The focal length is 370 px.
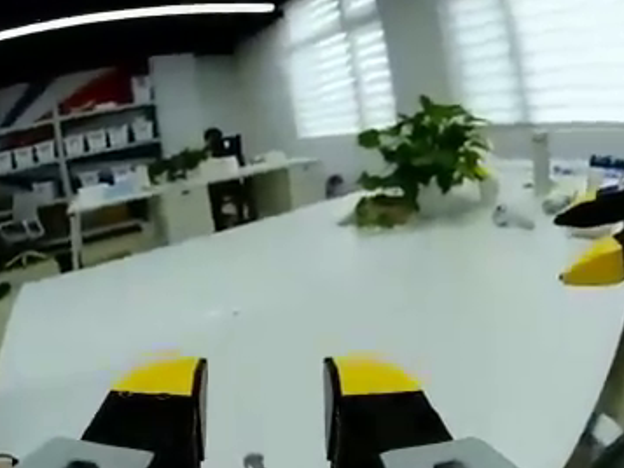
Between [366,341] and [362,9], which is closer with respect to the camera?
[366,341]

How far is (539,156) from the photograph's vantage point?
110.2cm

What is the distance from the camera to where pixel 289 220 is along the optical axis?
1315 millimetres

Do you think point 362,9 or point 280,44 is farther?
point 280,44

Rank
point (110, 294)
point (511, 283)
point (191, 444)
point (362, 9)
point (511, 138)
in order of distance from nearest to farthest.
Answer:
point (191, 444) → point (511, 283) → point (110, 294) → point (511, 138) → point (362, 9)

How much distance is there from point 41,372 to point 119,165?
194.97 inches

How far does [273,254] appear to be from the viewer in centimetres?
99.2

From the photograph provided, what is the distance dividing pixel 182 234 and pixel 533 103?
118.32 inches

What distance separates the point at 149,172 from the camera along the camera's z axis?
3290mm

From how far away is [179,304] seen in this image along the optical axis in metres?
0.74

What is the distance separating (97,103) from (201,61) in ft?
6.01

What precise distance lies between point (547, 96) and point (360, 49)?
2041mm

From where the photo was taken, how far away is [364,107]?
3638 mm

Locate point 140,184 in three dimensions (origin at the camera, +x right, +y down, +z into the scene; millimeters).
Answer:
(-1634, -460, 3250)

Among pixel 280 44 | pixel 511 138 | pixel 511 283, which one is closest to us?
pixel 511 283

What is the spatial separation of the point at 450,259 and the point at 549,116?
204.8 cm

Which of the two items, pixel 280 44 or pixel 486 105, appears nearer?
pixel 486 105

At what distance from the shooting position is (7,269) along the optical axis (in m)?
3.24

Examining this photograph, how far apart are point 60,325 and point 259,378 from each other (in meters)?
0.49

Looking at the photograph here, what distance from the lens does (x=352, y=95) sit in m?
3.73

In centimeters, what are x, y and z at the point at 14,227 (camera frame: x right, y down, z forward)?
(-373.2, 2.5, 358.3)

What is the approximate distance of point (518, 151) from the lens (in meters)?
2.36

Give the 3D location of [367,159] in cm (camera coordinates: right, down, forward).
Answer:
(60.3, -77.2, 383.7)
